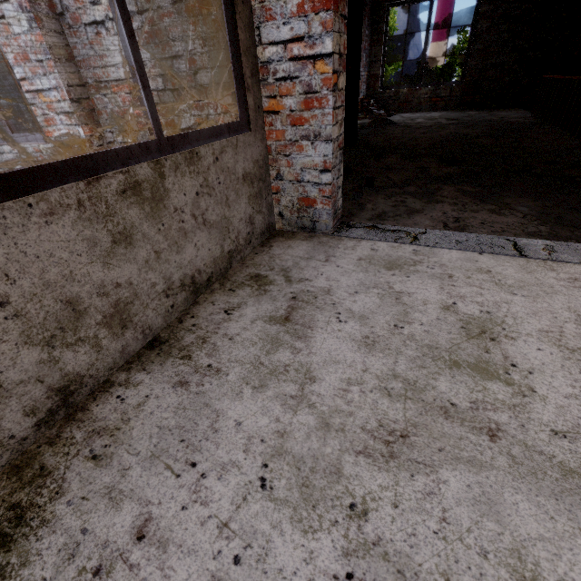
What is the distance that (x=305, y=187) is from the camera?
2.28 m

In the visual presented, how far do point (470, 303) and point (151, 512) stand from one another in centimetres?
168

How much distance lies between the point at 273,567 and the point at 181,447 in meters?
0.48

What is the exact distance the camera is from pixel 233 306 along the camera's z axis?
1717 millimetres

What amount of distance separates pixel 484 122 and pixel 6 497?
372 inches

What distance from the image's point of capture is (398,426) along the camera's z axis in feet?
3.46

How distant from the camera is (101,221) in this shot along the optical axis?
1.19 metres

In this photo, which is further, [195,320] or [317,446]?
[195,320]

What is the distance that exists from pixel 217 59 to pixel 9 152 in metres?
3.41

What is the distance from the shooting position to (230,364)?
1.35 metres

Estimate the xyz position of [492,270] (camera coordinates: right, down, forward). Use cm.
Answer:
(127, -12, 182)

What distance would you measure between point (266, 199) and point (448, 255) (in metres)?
1.43

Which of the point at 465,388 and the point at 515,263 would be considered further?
the point at 515,263

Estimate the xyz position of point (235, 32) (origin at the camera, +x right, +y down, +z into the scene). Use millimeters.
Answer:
(-324, -1525, 1715)

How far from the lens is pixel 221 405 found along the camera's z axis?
3.86 feet

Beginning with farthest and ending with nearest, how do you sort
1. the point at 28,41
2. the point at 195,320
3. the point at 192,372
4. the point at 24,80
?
the point at 24,80 → the point at 28,41 → the point at 195,320 → the point at 192,372

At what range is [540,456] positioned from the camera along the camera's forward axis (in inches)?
37.0

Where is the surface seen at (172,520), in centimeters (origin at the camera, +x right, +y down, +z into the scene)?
(-35, 69, 87)

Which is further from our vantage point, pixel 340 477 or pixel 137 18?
pixel 137 18

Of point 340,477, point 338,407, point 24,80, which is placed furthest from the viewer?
point 24,80

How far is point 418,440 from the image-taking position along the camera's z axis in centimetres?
101

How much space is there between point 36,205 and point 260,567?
130 centimetres

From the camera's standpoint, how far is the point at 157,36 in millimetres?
2111
